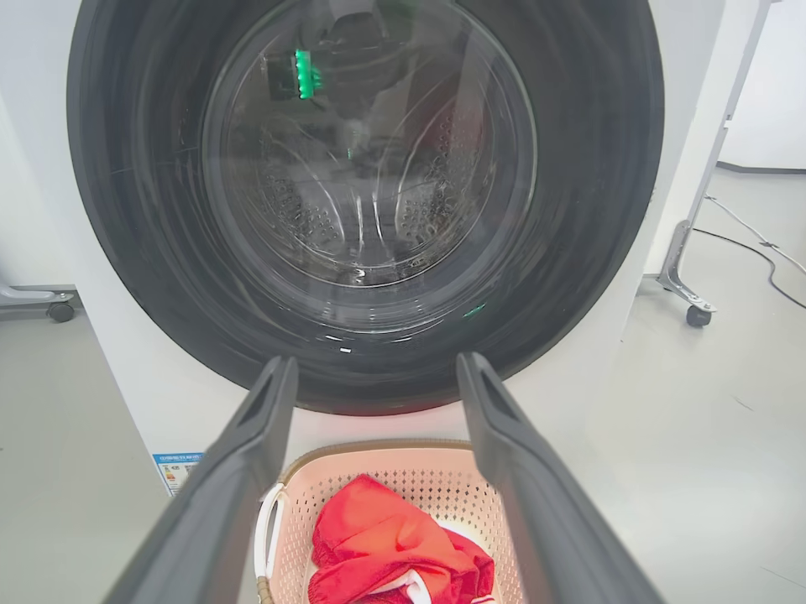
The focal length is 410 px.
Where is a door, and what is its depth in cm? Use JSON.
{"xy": [588, 168], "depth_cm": 32.9}
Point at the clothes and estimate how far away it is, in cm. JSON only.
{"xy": [378, 545], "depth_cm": 41.2}
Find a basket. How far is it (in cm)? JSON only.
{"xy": [378, 445], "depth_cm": 49.8}
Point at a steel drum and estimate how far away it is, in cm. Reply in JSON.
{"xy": [353, 209], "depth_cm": 41.6}
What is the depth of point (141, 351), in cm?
42.2
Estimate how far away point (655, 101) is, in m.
0.29
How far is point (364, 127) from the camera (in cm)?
37.3
